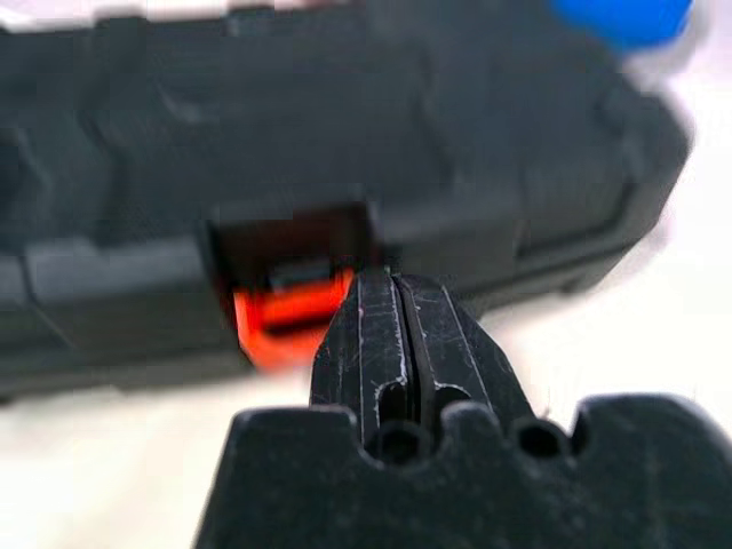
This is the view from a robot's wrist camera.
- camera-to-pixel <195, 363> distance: 12.8 cm
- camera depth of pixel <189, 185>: 11.7 cm
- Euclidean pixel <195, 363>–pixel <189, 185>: 4.9 cm
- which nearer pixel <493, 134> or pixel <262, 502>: pixel <262, 502>
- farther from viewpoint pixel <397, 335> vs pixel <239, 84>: pixel <239, 84>
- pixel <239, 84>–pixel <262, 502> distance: 13.7 cm
